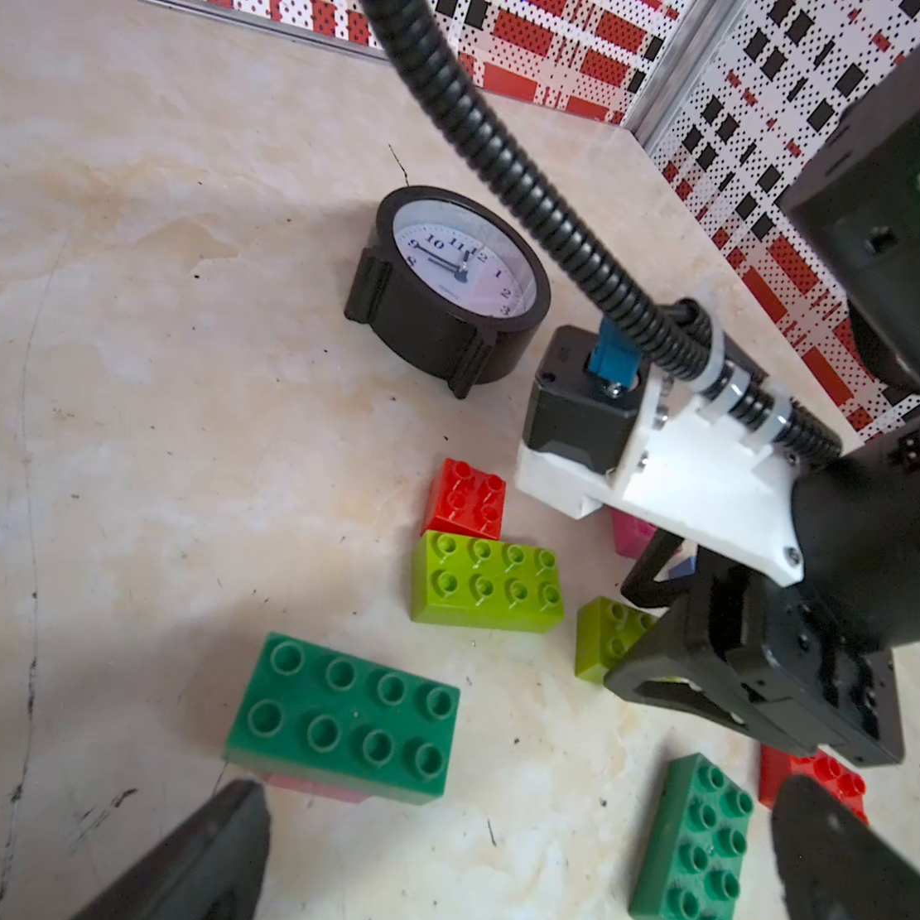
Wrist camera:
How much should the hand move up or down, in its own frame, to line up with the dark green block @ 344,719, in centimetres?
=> 4.4 down
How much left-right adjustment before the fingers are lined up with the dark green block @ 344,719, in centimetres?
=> 5.1 to the left
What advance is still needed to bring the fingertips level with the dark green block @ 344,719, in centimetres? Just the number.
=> 5.8
